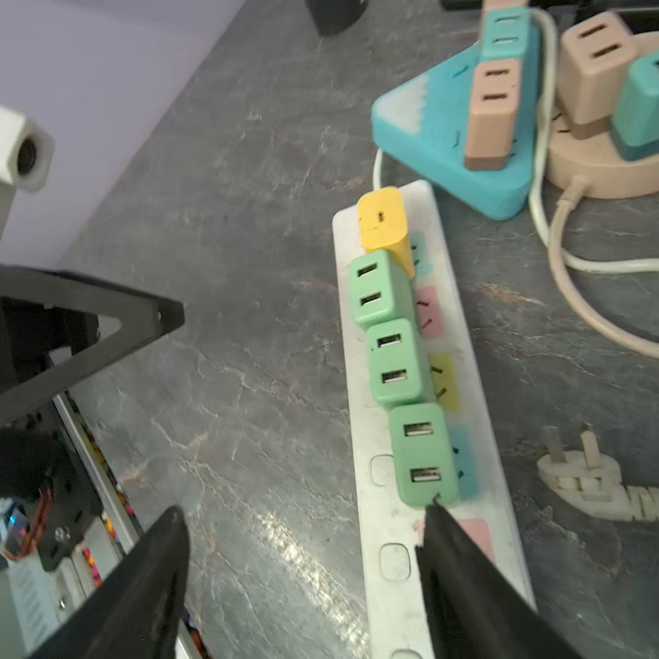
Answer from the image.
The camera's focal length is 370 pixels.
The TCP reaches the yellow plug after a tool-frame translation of 5.0 centimeters to the right, 4.6 centimeters up and 17.2 centimeters forward.
